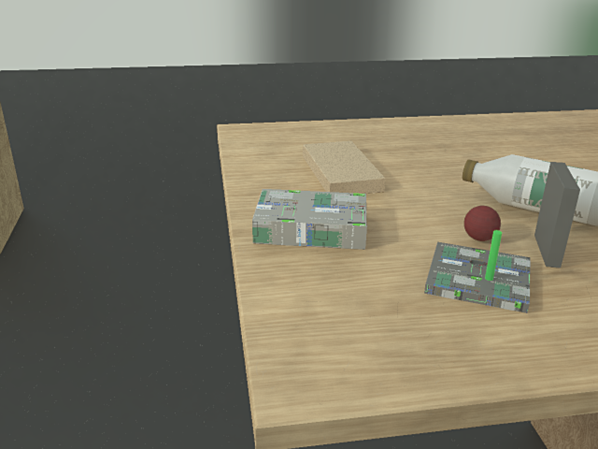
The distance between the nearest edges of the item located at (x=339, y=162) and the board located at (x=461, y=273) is 0.16 meters.
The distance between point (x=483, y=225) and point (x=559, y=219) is 0.08 meters.
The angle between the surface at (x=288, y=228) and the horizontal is 90 degrees.
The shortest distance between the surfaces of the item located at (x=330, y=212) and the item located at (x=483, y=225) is 0.12 meters.
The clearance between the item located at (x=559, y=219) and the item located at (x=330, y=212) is 0.20 meters.
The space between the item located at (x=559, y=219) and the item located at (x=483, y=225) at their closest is 0.05 meters.
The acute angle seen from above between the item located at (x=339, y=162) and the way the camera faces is 14 degrees.
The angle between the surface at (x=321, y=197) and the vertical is 90 degrees.
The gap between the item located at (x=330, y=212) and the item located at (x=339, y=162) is 0.05 meters.
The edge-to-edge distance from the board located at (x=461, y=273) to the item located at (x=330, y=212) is 0.08 meters.
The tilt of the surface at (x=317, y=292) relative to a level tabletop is 0 degrees.
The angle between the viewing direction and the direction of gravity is 62 degrees.
